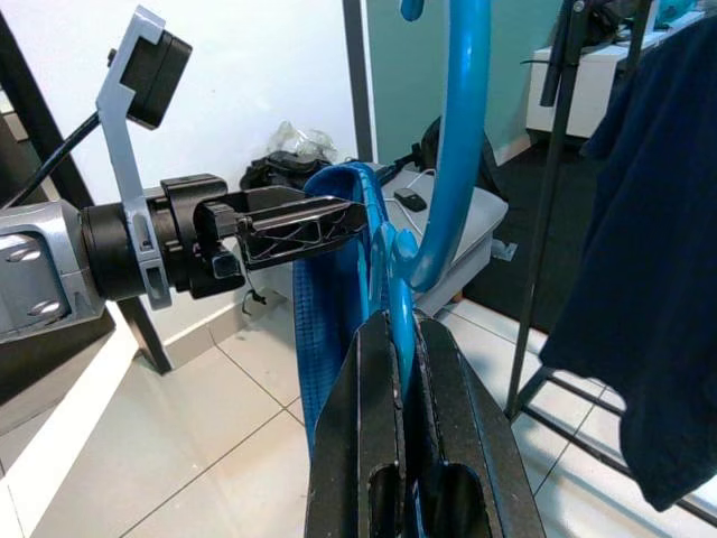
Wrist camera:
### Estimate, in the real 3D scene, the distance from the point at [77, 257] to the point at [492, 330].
1106 mm

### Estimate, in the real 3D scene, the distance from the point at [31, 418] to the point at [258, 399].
538 mm

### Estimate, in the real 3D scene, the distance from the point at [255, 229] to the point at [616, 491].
949 mm

